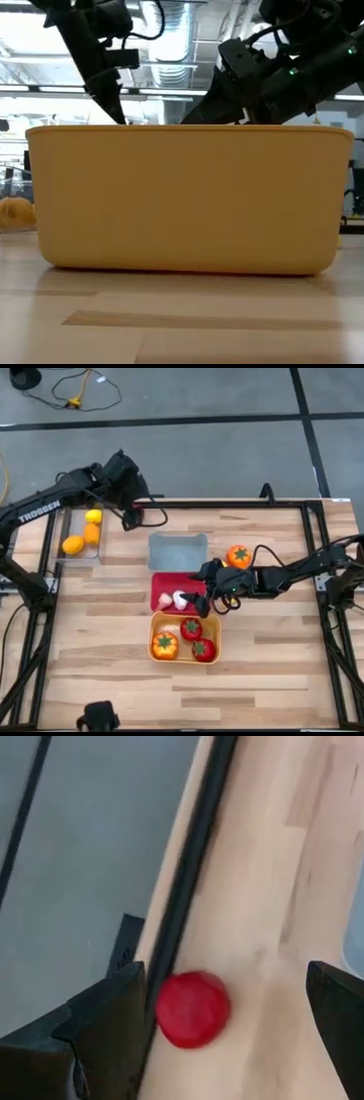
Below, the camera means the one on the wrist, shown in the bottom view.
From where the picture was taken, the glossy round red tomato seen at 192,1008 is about 25.9 centimeters away.
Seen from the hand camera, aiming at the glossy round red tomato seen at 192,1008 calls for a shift down.
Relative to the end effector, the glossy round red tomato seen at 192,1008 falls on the left.
